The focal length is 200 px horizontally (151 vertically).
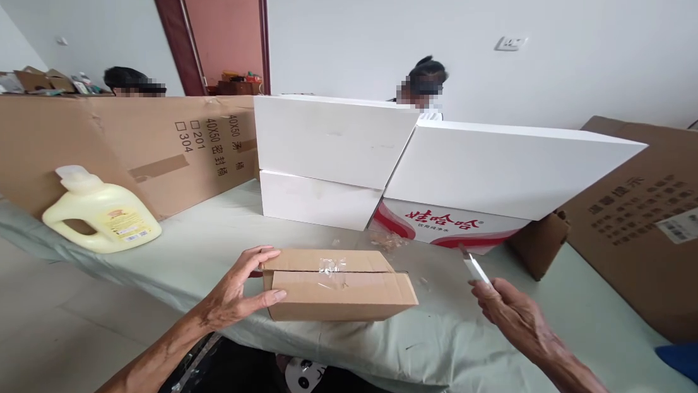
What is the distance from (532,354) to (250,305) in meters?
0.35

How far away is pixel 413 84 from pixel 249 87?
15.817 feet

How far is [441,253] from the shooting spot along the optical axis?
64.4 centimetres

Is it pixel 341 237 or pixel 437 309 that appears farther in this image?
pixel 341 237

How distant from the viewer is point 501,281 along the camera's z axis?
35.7cm

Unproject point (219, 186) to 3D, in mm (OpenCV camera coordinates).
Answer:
(-521, -53, 709)

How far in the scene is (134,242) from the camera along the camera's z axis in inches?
15.77

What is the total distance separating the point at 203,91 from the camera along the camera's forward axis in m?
1.84

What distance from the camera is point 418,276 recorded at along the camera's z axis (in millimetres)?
546

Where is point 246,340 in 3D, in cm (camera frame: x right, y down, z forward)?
(-22.0, 41.8, 36.4)

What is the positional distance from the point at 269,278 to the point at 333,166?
0.36 m

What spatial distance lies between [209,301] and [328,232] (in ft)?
1.40

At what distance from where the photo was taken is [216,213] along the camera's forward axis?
60.1 cm

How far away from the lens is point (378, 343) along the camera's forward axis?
1.223ft

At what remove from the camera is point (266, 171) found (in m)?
0.53

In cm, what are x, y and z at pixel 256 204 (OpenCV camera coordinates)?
(-35.0, 3.9, 69.0)

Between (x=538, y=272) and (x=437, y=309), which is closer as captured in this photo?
(x=437, y=309)

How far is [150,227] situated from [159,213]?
9.4 centimetres

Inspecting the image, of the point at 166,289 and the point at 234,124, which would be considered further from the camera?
the point at 234,124

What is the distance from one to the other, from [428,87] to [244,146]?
1.04m

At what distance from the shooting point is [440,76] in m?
1.18
